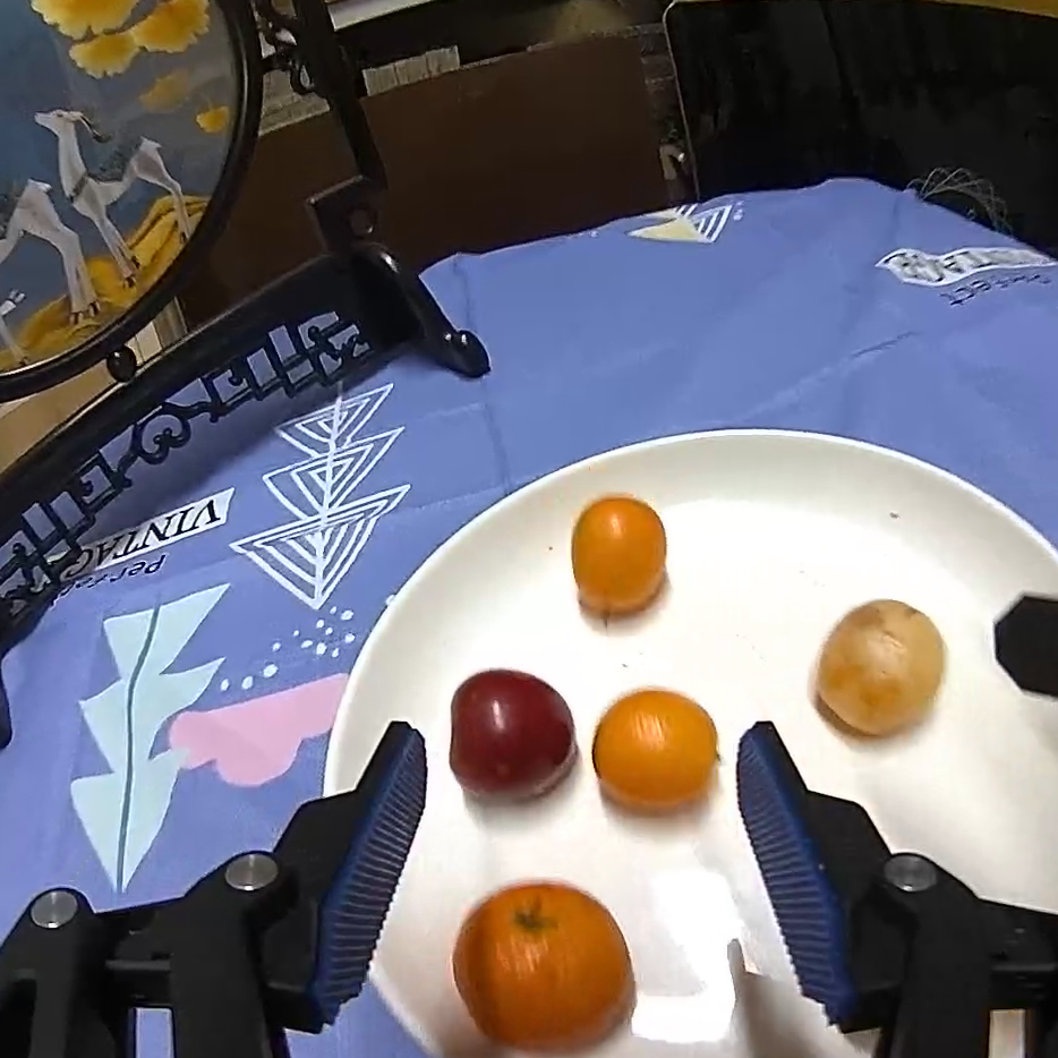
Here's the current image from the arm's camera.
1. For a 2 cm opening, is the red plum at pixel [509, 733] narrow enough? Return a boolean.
False
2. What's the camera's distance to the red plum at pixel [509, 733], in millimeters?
Approx. 193 mm.
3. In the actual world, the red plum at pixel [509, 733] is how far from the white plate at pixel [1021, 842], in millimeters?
Approx. 159 mm.
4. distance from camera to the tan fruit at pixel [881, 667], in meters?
Approx. 0.190 m.
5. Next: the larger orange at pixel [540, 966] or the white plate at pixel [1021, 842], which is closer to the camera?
The larger orange.
